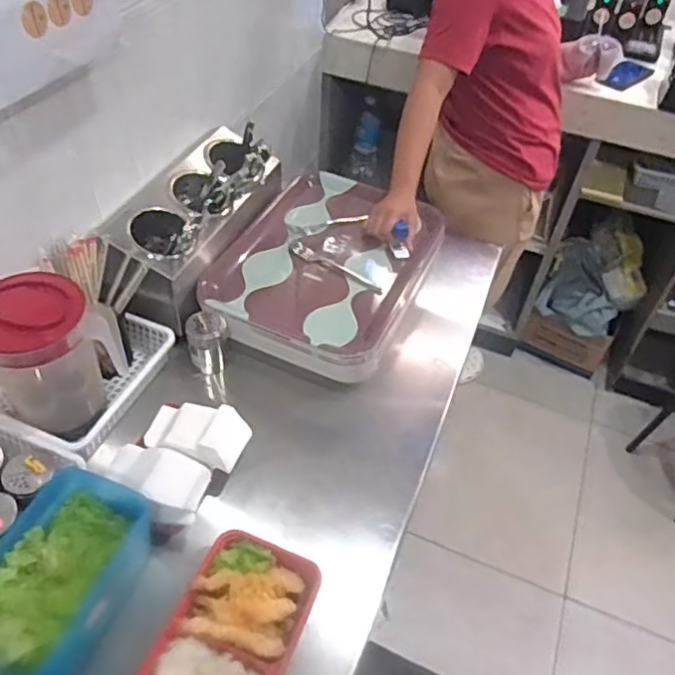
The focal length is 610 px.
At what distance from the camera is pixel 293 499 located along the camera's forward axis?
0.87 metres

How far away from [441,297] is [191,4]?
69.5 cm

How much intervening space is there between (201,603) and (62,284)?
433 mm

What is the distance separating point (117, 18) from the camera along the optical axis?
0.82m

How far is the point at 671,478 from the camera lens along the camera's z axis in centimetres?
201.5

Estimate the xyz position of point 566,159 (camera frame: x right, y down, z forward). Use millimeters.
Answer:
(636, -492, 1696)

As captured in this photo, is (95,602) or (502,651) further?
(502,651)

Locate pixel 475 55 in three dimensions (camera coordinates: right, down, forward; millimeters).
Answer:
(285, -584, 1266)

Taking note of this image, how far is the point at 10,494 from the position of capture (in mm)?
755

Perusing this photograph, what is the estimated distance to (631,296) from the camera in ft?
6.83

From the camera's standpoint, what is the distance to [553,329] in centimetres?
216.7

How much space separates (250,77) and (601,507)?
5.427ft

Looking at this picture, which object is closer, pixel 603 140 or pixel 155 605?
pixel 155 605

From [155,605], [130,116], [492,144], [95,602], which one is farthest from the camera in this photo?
[492,144]

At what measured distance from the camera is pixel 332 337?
0.96m

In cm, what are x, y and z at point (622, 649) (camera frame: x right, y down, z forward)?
(73.3, 80.2, 157.4)

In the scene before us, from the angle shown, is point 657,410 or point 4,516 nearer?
point 4,516

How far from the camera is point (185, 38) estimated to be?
3.355 feet

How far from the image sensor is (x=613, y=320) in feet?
6.89

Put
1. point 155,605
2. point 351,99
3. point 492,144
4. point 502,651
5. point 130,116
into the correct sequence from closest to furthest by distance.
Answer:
point 155,605
point 130,116
point 492,144
point 502,651
point 351,99

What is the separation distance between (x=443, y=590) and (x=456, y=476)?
40.5 centimetres

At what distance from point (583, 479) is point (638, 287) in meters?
0.69

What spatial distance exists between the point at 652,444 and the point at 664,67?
3.851 ft
